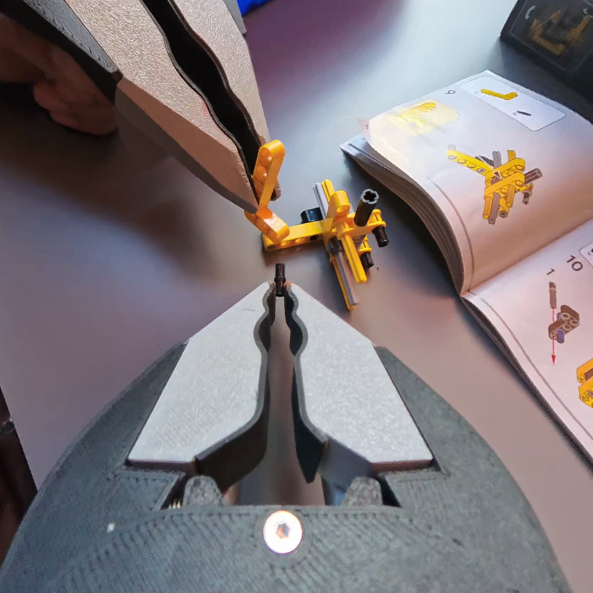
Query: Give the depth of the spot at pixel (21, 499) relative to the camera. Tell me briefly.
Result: About 18.4 centimeters.
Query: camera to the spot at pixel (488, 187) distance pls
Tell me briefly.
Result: 15.9 centimeters.
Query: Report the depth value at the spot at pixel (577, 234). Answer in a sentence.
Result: The camera is 18.3 centimeters from the spot at pixel (577, 234).
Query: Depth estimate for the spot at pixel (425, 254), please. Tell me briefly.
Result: About 18.0 centimeters from the camera.
